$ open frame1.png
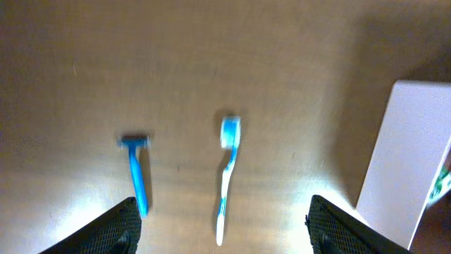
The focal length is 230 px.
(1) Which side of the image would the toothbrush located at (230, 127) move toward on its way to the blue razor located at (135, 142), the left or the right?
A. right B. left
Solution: B
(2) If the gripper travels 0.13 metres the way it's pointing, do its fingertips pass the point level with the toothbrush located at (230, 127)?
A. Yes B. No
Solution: B
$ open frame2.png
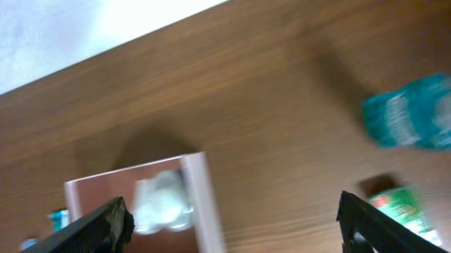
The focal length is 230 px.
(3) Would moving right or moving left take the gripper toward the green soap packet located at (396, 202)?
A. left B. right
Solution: B
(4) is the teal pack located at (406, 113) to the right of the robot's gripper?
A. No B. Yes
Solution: B
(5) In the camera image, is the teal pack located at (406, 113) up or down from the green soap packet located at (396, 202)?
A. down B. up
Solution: B
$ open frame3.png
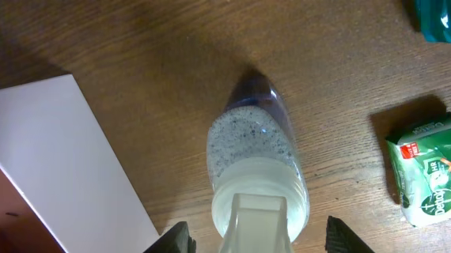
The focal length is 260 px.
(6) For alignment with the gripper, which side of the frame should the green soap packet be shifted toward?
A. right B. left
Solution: B
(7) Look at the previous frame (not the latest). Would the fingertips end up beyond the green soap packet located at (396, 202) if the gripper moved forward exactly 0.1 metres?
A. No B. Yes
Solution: A
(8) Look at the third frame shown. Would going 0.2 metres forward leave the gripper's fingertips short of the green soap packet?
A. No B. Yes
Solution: A
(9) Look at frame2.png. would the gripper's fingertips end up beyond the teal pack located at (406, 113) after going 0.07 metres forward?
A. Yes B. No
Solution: B
